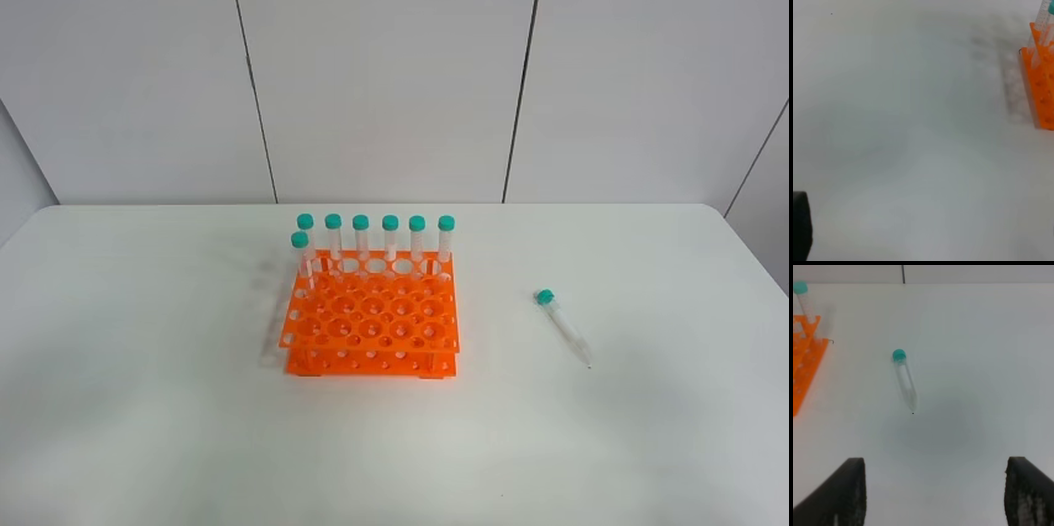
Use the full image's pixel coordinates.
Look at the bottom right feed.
Is the tube @ x=905, y=381 left or right of the gripper, and by how much in inches? Leave out the unit. Positive means right.
Answer:
-0.8
Would the gripper still be short of the tube @ x=905, y=381 after advancing 8 inches in the direction it points?
Answer:
Yes.
